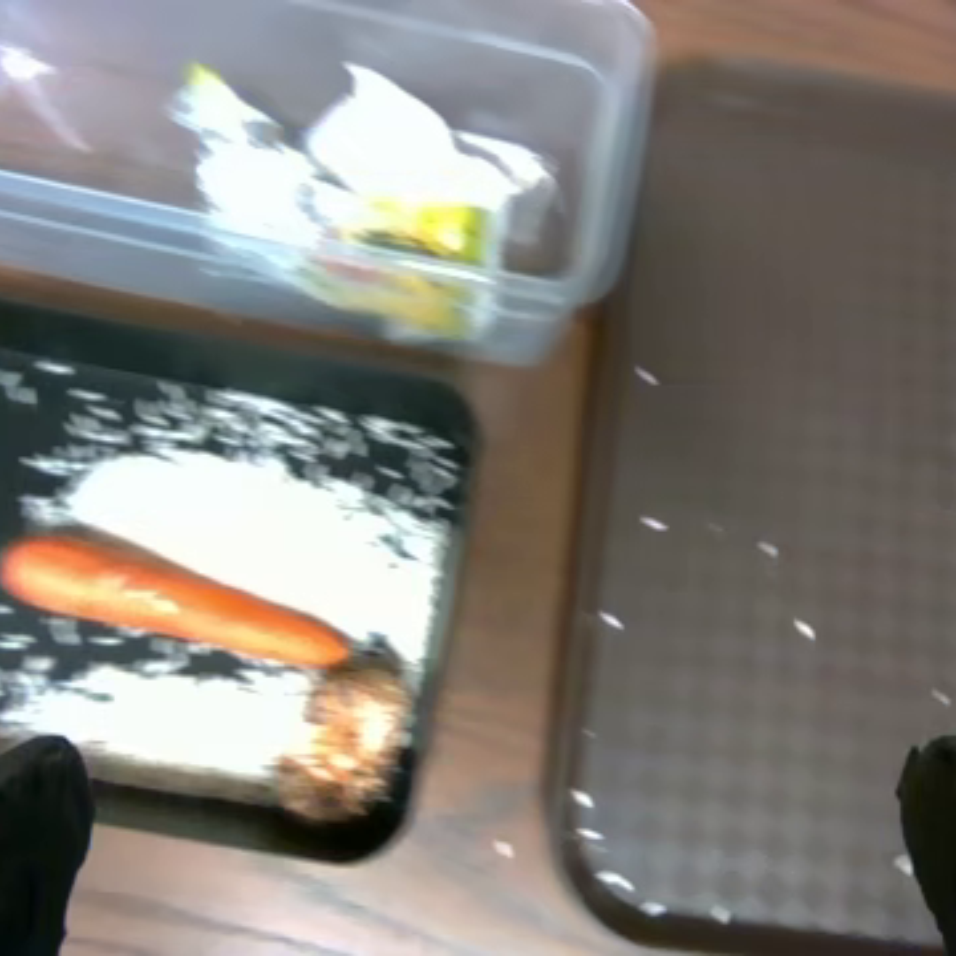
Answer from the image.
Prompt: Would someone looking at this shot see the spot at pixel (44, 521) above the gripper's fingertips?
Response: yes

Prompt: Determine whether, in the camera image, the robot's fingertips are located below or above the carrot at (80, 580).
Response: below

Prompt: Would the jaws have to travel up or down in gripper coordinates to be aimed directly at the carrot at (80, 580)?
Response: down

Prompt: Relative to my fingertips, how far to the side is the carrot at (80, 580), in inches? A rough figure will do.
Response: 6 inches left

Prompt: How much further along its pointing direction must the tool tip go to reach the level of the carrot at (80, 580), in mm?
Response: roughly 209 millimetres

